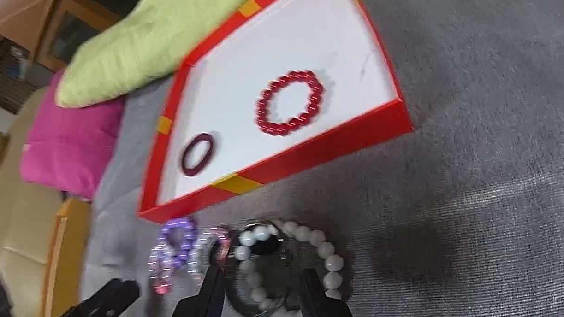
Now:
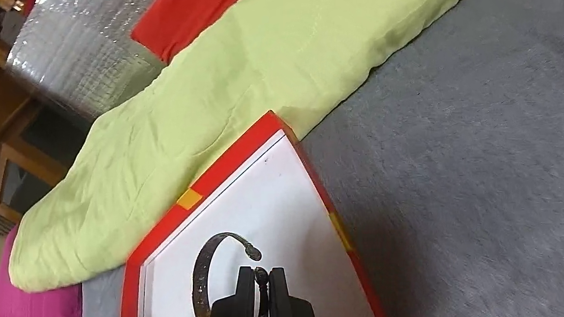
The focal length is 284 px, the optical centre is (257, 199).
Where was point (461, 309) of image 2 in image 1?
[433, 47]
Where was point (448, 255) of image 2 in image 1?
[427, 24]
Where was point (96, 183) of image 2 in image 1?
[166, 5]
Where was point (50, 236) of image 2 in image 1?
[113, 47]
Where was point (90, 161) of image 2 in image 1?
[156, 1]
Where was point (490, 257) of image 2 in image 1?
[455, 27]
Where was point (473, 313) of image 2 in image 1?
[442, 50]
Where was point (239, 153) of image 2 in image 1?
out of view
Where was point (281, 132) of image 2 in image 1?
out of view
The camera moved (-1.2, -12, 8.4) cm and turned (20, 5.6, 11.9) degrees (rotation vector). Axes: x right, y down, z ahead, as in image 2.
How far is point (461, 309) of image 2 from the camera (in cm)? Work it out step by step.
In image 1: (433, 47)
Lens distortion: too large to triangulate
Depth by eye: about 10.3 cm
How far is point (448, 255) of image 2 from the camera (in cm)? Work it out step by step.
In image 1: (427, 24)
Lens distortion: too large to triangulate
Depth by eye: about 12.1 cm
